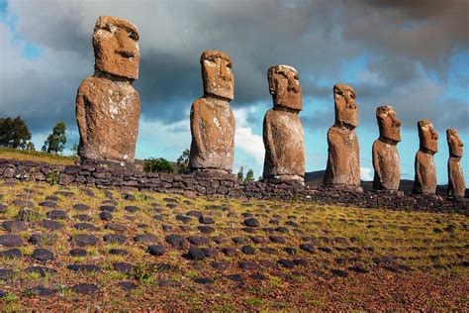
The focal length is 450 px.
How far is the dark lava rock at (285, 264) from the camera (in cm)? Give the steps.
Endpoints: (277, 262), (294, 263)
Physical size ≈ 30.6 cm
Size in the image = √((294 − 277)² + (263 − 262)²) = 17 px
Depth = focal length × physical size ÷ size in the image = 450 × 30.6 ÷ 17 = 810.0 cm
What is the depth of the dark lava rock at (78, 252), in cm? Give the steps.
Endpoints: (69, 252), (87, 252)
Physical size ≈ 28.4 cm
Size in the image = 87 − 69 = 18 px
Depth = focal length × physical size ÷ size in the image = 450 × 28.4 ÷ 18 = 710.0 cm
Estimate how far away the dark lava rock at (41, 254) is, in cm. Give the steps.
Endpoints: (31, 254), (53, 254)
Physical size ≈ 33.5 cm
Size in the image = 53 − 31 = 22 px
Depth = focal length × physical size ÷ size in the image = 450 × 33.5 ÷ 22 = 685.2 cm
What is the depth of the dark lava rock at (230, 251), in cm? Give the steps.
Endpoints: (221, 250), (237, 251)
Physical size ≈ 29.7 cm
Size in the image = √((237 − 221)² + (251 − 250)²) = 16 px
Depth = focal length × physical size ÷ size in the image = 450 × 29.7 ÷ 16 = 835.3 cm
